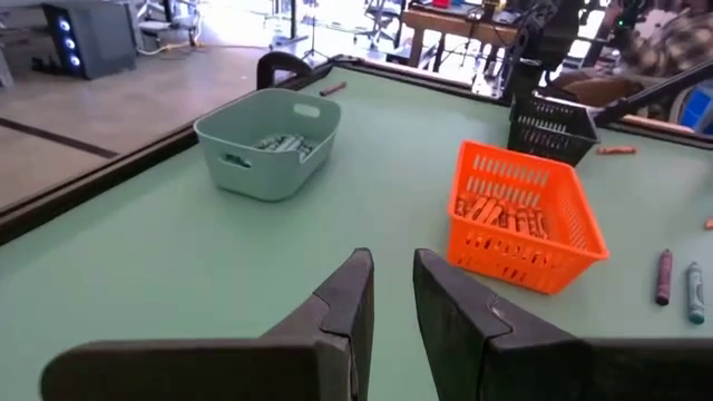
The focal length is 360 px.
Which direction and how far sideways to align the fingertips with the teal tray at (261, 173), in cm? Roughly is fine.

Left 10 cm

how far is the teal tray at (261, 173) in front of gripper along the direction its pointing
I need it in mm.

216 mm

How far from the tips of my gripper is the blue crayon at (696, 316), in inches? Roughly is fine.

13 in

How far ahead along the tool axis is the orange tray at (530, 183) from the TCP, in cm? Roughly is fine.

27 cm

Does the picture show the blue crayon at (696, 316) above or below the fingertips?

Below

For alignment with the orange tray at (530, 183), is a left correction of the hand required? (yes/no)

No

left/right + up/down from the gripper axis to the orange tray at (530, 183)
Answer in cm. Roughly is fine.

Right 17 cm; down 5 cm

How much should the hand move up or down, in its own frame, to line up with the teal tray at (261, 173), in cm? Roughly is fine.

Down 3 cm

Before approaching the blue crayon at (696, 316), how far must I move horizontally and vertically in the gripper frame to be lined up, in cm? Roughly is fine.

Right 27 cm; down 13 cm

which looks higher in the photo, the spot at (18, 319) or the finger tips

The finger tips

